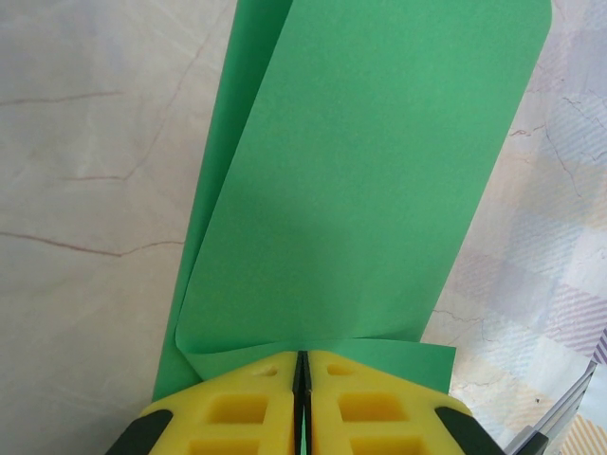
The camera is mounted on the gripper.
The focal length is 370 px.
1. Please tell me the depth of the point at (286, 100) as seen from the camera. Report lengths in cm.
7.0 centimetres
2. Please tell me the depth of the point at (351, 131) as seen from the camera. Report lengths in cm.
8.4 centimetres
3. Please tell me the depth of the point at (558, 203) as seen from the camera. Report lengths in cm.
18.5 centimetres
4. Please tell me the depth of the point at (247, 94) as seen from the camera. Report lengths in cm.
6.4 centimetres
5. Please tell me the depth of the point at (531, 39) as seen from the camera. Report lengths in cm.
11.7 centimetres
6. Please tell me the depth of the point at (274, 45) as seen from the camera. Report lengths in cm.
6.4 centimetres
